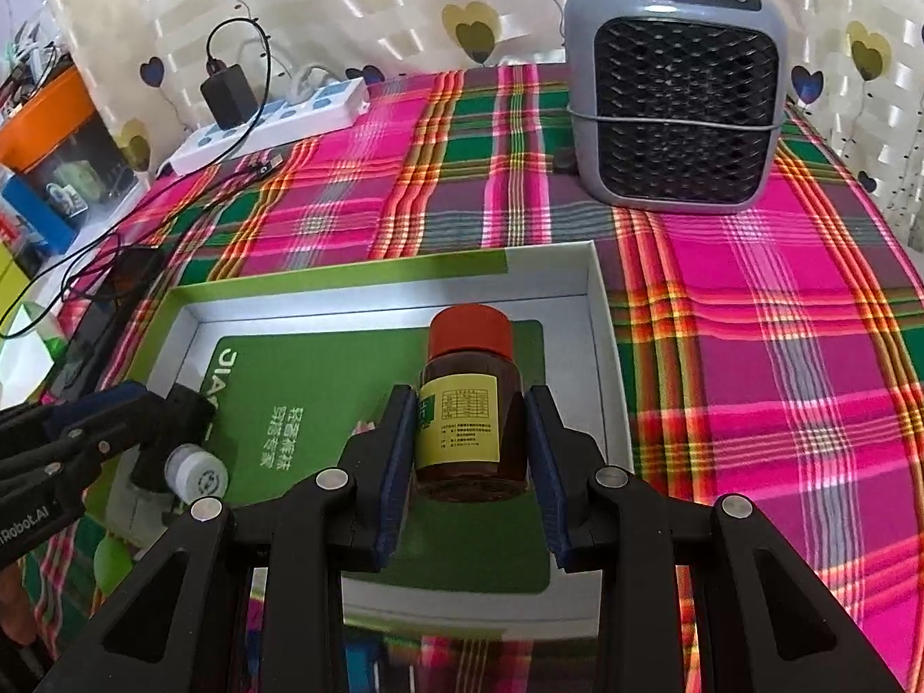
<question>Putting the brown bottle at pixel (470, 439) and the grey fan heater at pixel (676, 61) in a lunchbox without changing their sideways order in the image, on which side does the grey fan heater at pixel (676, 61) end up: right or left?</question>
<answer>right</answer>
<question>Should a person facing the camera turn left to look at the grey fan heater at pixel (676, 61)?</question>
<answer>yes</answer>
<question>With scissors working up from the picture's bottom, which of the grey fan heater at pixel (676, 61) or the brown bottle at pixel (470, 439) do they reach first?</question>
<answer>the brown bottle</answer>
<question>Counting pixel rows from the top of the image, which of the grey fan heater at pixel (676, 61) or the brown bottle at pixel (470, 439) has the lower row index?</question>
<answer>the grey fan heater</answer>
